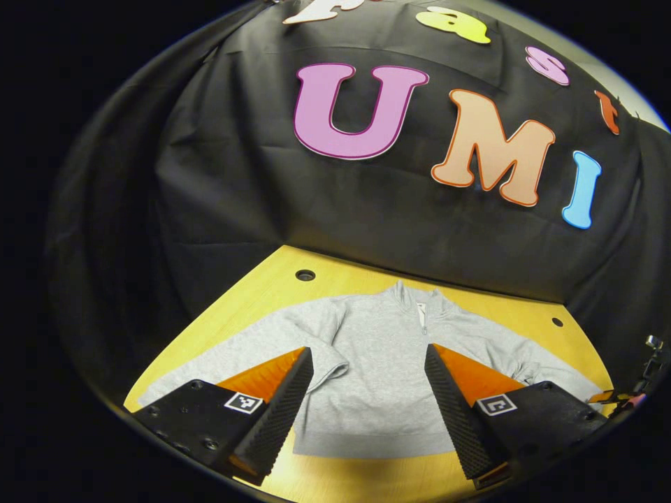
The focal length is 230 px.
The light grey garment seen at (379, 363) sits 0.34 meters from the camera.
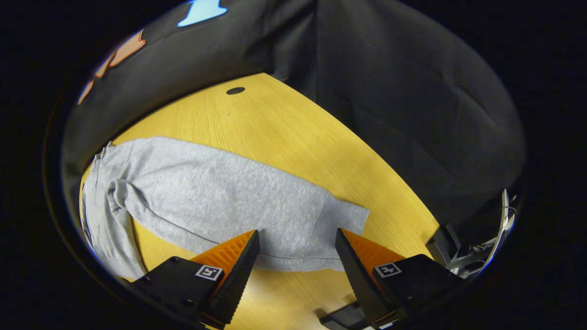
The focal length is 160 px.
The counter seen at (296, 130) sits 0.26 meters from the camera.
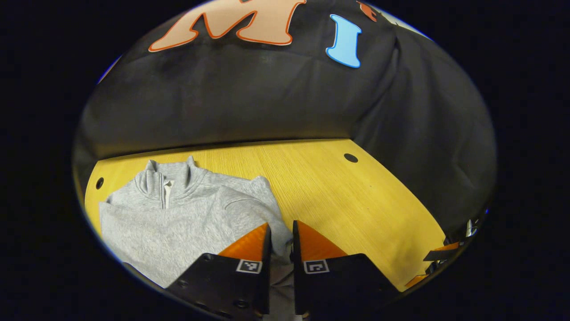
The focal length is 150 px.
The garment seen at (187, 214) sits 0.16 meters from the camera.
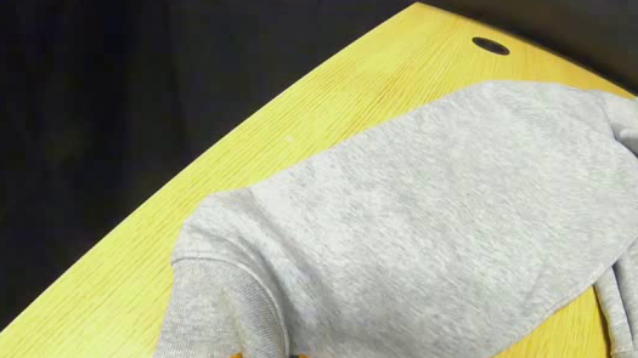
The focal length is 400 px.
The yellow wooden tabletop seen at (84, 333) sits 0.13 meters from the camera.
